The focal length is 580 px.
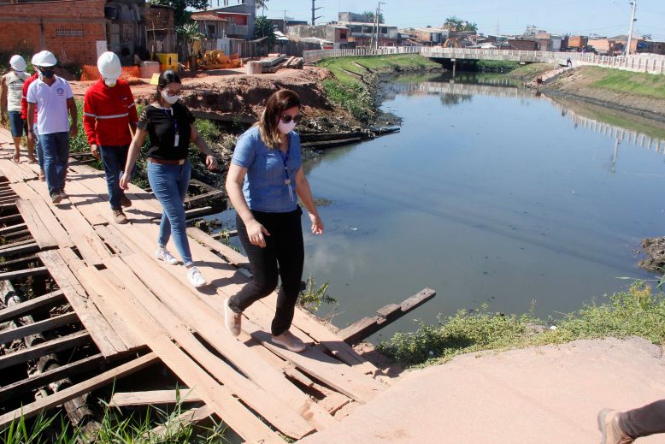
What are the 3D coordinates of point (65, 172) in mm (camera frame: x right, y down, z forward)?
(-3302, -613, 7243)

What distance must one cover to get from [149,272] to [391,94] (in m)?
34.6

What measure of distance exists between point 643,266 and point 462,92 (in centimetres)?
3384

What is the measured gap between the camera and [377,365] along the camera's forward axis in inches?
183

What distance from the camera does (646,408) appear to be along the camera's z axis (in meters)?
2.78

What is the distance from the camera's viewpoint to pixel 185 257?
5116 mm

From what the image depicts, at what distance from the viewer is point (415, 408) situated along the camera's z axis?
346cm

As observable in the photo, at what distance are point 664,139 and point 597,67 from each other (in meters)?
22.9

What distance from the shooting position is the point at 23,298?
18.0 ft

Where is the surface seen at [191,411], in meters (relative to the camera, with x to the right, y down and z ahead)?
(-0.82, 1.11, 3.42)

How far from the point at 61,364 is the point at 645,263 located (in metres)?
9.06

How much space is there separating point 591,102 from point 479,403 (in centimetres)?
3768

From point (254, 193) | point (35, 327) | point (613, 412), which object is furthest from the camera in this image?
point (35, 327)

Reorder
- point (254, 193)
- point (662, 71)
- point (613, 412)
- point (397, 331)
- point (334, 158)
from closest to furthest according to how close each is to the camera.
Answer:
1. point (613, 412)
2. point (254, 193)
3. point (397, 331)
4. point (334, 158)
5. point (662, 71)

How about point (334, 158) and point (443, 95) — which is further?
point (443, 95)

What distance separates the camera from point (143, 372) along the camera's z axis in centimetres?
471

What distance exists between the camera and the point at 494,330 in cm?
506

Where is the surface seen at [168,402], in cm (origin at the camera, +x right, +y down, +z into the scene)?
(-101, 111, 359)

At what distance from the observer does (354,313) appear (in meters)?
7.48

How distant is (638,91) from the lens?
111ft

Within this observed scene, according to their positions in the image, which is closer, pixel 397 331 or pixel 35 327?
pixel 35 327

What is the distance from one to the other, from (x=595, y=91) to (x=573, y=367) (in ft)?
127
